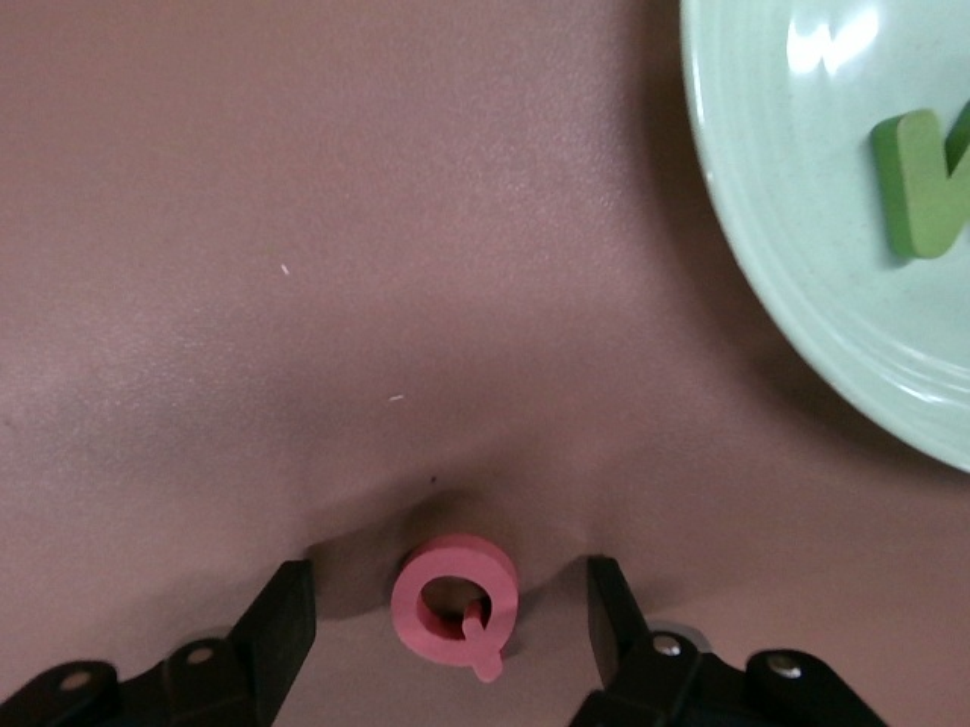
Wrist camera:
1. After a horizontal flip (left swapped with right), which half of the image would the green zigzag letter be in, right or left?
left
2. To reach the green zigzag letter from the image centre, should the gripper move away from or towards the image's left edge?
away from
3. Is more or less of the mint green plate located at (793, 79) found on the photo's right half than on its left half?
more
